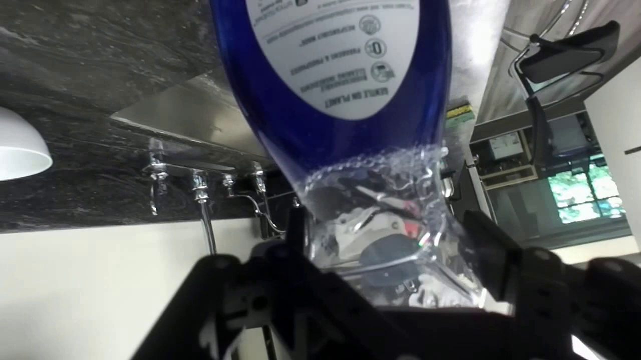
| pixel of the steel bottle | No steel bottle visible. |
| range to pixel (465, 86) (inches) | 24.9 |
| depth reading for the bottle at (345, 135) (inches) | 5.4 |
